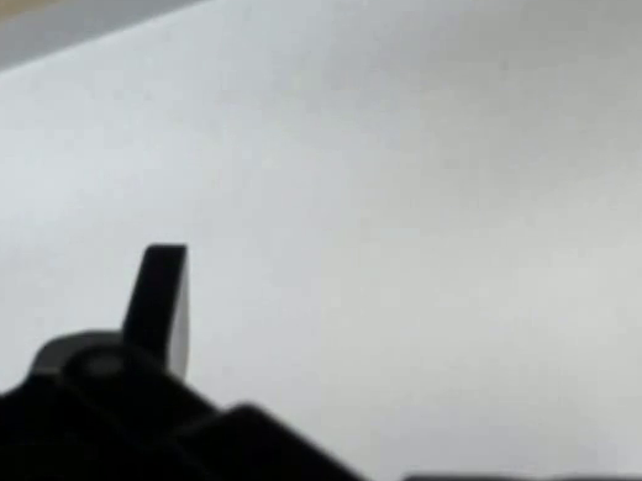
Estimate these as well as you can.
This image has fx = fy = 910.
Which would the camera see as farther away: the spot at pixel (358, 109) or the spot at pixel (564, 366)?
The spot at pixel (564, 366).
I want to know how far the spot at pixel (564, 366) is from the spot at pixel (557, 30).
Approximately 25.4cm.
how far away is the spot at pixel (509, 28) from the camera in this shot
Approximately 38.5cm.
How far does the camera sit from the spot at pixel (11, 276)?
Approximately 44.3cm.
